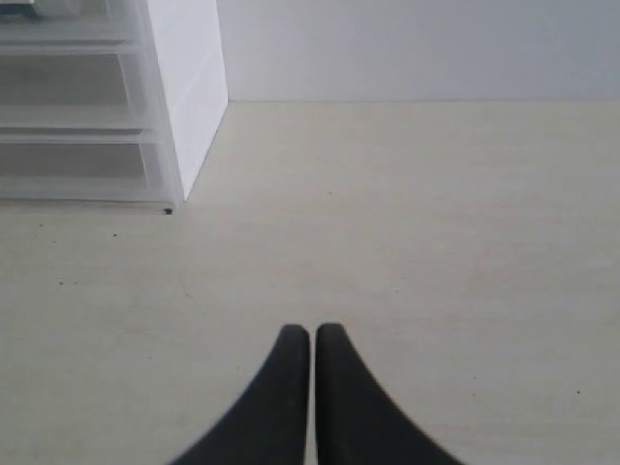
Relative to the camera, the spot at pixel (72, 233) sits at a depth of 458mm.
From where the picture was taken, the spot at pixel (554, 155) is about 544mm away.
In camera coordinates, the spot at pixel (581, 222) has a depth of 449mm.
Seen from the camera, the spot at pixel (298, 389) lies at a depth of 89mm.
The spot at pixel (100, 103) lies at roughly 441mm from the camera.
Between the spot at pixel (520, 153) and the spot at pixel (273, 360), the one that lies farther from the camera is the spot at pixel (520, 153).
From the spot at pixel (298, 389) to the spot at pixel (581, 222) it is 430mm.
